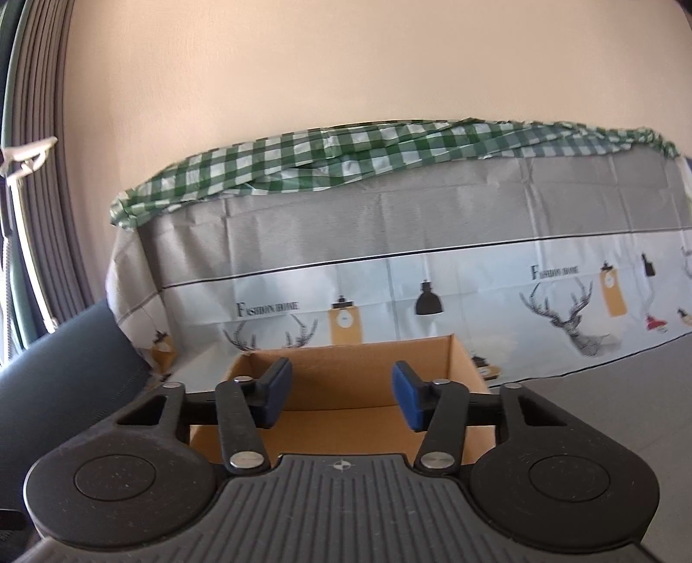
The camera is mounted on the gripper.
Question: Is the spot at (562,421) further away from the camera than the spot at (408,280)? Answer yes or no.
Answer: no

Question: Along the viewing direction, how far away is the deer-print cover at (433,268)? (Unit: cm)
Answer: approx. 63.1 cm

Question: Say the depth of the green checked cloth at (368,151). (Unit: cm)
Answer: approx. 62.0 cm

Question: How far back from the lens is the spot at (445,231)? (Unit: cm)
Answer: approx. 62.8 cm

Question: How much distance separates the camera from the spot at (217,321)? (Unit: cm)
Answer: approx. 64.7 cm

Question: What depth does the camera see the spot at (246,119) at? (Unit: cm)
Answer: approx. 74.6 cm

